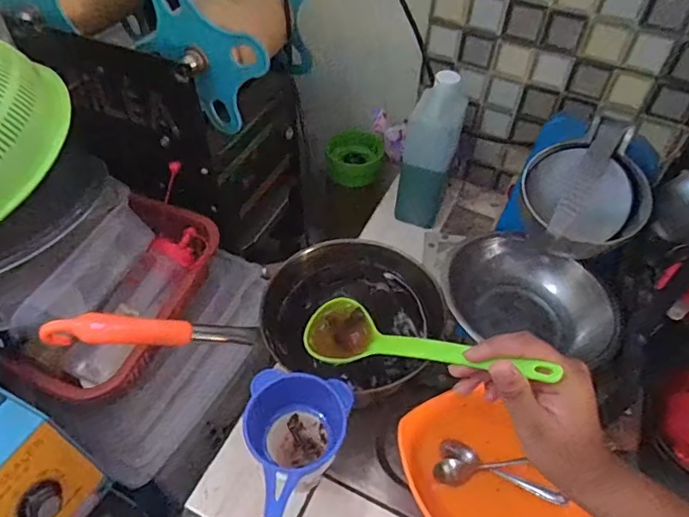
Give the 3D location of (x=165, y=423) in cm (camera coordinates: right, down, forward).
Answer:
(-20.9, 19.4, 61.3)

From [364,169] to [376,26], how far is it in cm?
21.6

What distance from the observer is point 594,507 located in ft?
1.178

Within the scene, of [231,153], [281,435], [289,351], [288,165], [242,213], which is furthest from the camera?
[288,165]

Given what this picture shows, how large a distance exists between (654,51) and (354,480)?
1.943 ft

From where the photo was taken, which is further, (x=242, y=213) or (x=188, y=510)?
(x=242, y=213)

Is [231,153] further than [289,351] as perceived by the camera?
Yes

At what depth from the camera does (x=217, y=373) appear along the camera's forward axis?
2.139ft

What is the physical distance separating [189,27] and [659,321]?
563 millimetres

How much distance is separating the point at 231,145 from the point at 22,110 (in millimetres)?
237

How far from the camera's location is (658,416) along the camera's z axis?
636 millimetres

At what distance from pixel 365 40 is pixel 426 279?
0.417 m

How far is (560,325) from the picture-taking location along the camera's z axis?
56.2cm

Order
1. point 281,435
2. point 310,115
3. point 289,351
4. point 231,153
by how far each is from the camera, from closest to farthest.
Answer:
point 281,435
point 289,351
point 231,153
point 310,115

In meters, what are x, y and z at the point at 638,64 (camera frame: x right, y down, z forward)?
(0.353, -0.233, 0.612)

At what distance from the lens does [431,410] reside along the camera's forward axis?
1.639 ft

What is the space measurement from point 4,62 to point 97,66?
5.70 inches

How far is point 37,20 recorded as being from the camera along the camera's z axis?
0.627 meters

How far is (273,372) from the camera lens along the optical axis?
478mm

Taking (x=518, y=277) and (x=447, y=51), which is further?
(x=447, y=51)

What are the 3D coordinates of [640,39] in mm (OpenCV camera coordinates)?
(344, -255, 592)

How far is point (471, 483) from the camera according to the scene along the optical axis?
0.528 m

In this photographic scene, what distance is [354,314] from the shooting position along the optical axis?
48.0 centimetres
